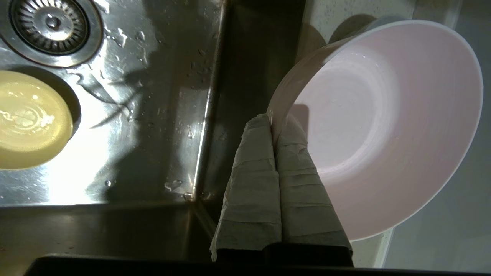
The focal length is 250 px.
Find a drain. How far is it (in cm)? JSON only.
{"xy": [50, 28], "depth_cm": 33.6}
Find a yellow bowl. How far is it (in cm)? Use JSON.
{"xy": [26, 121], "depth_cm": 34.3}
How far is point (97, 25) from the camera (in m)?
0.36
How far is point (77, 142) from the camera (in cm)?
37.8
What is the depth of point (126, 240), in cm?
38.1
